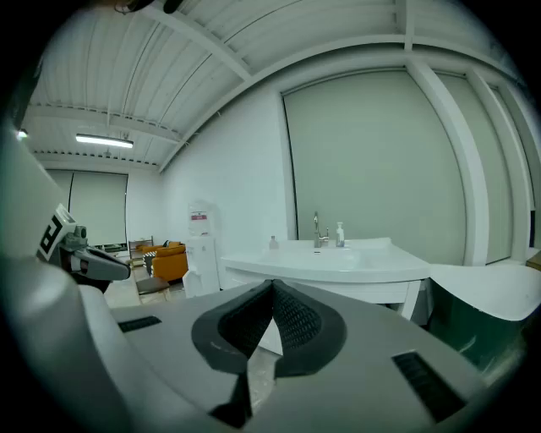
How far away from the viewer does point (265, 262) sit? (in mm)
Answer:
~662 mm
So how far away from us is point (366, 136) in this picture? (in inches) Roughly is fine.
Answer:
~34 in
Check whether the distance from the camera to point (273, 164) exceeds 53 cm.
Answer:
Yes
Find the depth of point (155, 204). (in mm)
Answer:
~3058 mm
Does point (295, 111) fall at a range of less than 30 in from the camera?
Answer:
No
